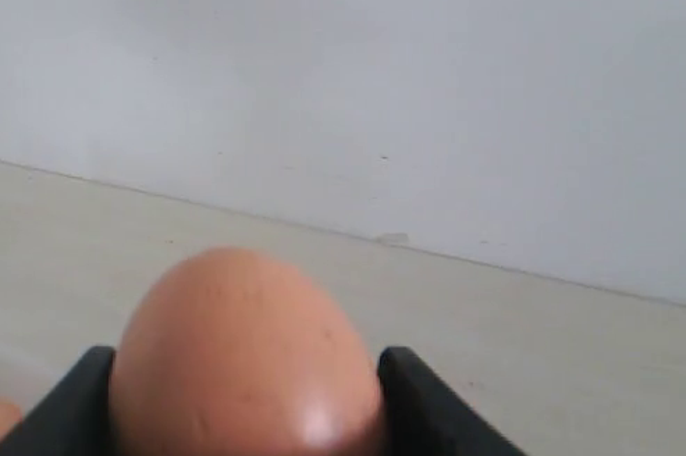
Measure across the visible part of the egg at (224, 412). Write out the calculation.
Actual size ≈ 3.8 cm
Opposite edges: (109, 412), (381, 412)
Apparent size = 381 − 109 = 272 px
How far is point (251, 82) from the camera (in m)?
0.457
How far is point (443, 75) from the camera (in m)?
0.406
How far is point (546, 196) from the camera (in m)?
0.420
